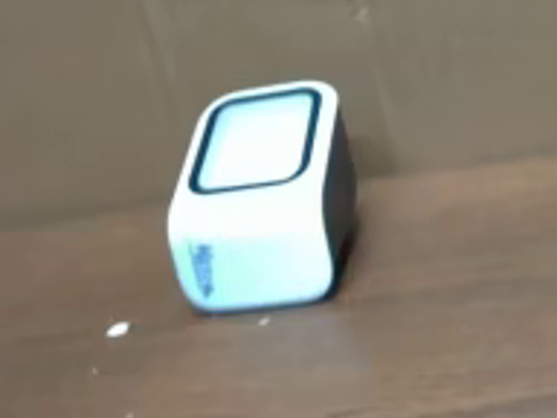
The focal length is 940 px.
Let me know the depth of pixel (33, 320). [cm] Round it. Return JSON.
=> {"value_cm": 61}
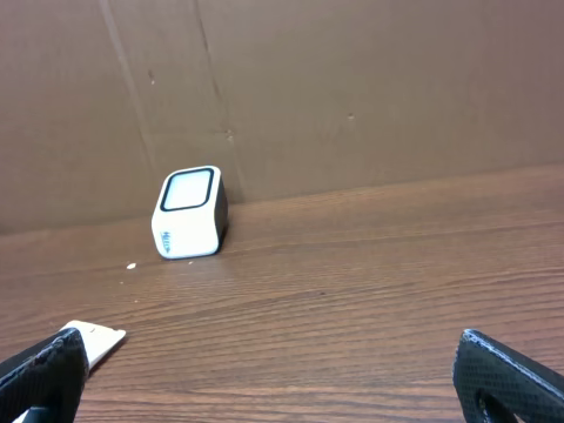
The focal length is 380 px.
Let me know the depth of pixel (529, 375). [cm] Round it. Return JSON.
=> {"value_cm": 7}
